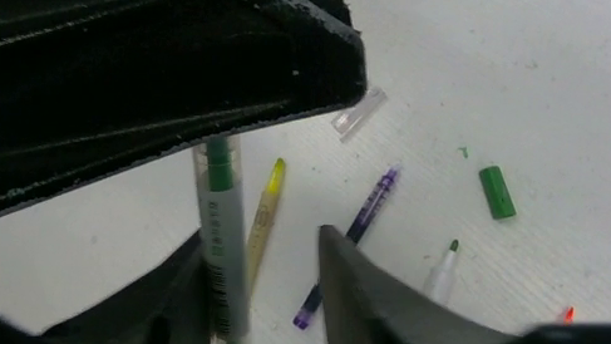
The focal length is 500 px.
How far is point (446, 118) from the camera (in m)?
0.315
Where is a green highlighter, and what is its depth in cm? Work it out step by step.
Position in the image: (492, 180)
Edges: (488, 167), (505, 217)
Apparent span = sqrt((505 - 488)^2 + (217 - 167)^2) = 53 px
Physical span: about 3.0 cm
Depth = focal length * physical span / apparent span = 500 * 3.0 / 53 = 28.3 cm
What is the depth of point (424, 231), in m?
0.303
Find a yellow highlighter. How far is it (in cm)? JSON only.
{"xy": [269, 201], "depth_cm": 33.6}
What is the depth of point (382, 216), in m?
0.314
